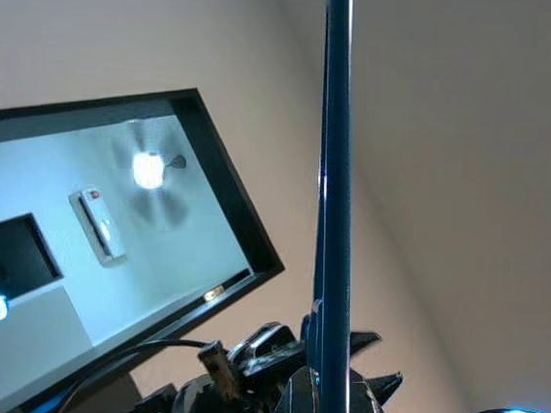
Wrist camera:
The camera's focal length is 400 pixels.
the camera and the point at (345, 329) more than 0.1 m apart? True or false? False
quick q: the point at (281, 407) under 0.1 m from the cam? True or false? True
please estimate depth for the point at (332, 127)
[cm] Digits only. 8.6
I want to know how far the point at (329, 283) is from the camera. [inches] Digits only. 3.2
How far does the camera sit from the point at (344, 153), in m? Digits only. 0.085
